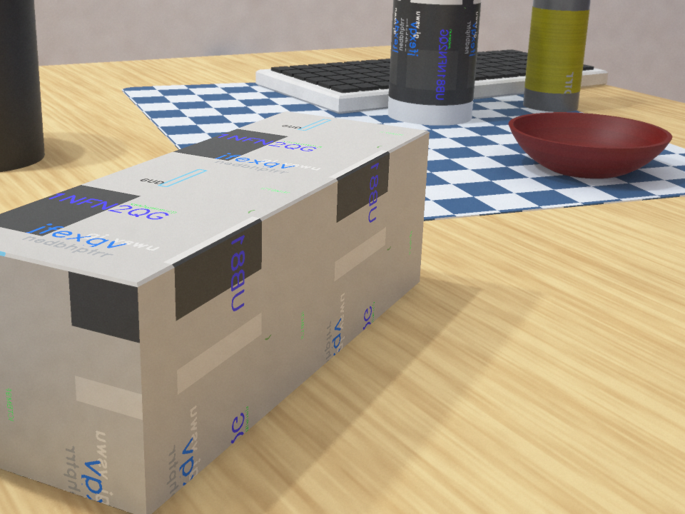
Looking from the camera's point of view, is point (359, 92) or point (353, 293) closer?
point (353, 293)

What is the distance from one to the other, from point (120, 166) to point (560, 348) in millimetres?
329

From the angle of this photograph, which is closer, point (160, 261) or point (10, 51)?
point (160, 261)

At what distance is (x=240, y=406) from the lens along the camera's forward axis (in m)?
0.313

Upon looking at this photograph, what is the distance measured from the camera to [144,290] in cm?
25.4

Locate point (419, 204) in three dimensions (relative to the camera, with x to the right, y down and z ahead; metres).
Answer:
(0.033, -0.022, 0.429)

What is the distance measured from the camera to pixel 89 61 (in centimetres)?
303.2

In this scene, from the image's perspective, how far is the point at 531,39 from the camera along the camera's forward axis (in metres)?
0.811

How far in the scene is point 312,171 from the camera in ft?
1.168

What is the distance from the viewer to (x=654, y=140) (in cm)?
64.2

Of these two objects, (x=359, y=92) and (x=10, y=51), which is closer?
(x=10, y=51)

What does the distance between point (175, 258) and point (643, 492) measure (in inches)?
6.01

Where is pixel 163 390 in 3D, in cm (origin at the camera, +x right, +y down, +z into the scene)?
(-4.8, 3.6, 27.1)

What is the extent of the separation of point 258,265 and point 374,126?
0.139m

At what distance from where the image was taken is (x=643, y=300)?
1.440 ft

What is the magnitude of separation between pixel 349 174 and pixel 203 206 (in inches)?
2.57

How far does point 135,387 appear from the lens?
0.261 metres
